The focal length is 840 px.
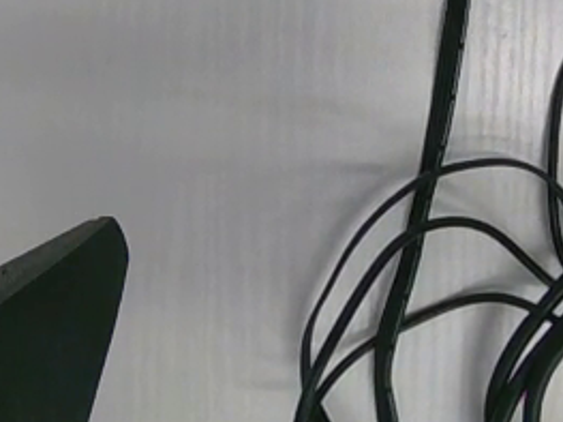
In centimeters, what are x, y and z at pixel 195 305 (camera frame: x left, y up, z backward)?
(2.7, -3.0, -27.7)

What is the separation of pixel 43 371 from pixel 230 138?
150 millimetres

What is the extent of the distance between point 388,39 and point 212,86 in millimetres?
56

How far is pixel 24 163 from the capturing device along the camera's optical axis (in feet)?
0.884

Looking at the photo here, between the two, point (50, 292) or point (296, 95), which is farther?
point (296, 95)

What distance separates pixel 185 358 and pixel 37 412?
0.534ft

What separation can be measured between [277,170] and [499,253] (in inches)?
3.00

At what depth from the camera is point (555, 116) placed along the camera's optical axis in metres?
0.254

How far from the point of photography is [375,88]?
25.7cm

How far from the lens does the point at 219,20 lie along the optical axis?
0.256 metres

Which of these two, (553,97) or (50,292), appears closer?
(50,292)

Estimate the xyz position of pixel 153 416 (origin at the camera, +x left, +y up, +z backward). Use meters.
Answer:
(0.041, -0.067, -0.287)

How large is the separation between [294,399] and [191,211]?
71mm

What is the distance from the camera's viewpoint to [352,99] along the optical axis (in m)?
0.259

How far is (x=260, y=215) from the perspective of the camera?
0.269 metres

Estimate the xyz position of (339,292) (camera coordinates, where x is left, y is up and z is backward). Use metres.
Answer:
(-0.019, -0.026, -0.273)

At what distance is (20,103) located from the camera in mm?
265

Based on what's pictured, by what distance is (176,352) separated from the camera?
0.281m

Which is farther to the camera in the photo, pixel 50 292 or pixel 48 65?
pixel 48 65

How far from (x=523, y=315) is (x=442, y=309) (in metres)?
0.027

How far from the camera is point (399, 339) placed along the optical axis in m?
0.276
